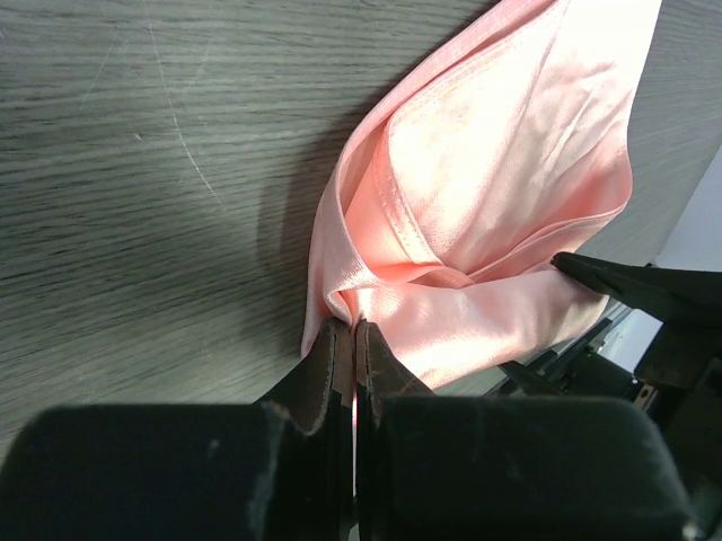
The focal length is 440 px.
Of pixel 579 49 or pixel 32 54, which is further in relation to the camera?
pixel 579 49

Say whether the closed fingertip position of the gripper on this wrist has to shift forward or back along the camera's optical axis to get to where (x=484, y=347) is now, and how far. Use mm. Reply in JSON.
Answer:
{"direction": "forward", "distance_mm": 50}

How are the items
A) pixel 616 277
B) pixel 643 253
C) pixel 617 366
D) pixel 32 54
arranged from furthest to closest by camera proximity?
pixel 643 253, pixel 617 366, pixel 616 277, pixel 32 54

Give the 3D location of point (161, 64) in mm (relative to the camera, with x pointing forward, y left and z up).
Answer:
(88, 40, 42)

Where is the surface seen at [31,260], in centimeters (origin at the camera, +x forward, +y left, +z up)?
(8.8, 6.7, 0.2)

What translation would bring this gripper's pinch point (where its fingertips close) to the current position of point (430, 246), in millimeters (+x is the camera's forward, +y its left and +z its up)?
(42, -33, 30)

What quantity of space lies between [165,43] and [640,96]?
302mm

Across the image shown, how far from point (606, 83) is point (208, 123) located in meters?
0.223

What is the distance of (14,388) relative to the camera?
0.319ft

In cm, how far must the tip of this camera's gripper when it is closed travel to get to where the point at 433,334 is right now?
4.6

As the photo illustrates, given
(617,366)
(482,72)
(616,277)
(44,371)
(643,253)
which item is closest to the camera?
(44,371)

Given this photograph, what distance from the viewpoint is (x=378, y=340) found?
117 mm

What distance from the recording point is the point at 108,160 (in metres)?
0.089

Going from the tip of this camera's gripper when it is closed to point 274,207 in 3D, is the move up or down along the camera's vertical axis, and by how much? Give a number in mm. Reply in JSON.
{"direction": "up", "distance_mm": 36}

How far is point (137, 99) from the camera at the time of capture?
0.088 m

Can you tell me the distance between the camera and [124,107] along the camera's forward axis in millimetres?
87

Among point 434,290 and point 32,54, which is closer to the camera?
point 32,54

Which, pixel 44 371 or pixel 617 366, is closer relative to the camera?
pixel 44 371

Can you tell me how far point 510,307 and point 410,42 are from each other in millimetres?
141

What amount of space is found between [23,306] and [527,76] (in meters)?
0.188

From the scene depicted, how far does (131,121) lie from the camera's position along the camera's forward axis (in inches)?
3.49

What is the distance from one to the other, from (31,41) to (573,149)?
0.248 m

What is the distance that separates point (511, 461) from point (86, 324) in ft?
0.337

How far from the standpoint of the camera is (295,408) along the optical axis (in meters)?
0.074

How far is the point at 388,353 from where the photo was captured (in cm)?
10.7

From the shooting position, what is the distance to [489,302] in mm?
217

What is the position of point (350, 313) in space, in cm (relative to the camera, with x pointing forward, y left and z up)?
(14.6, 0.4, -1.3)
